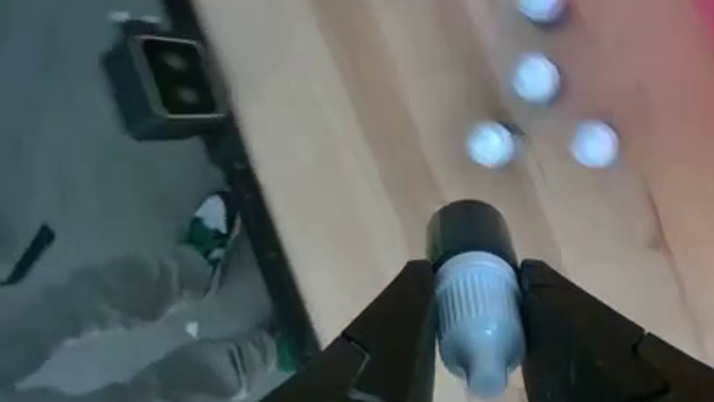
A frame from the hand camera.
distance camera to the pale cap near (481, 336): 87 mm
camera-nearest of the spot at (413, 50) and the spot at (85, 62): The spot at (413, 50)
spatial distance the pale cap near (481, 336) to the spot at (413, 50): 208 mm
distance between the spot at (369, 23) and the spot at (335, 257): 120 mm
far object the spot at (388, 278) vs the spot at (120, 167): The spot at (120, 167)
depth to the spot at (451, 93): 266 mm
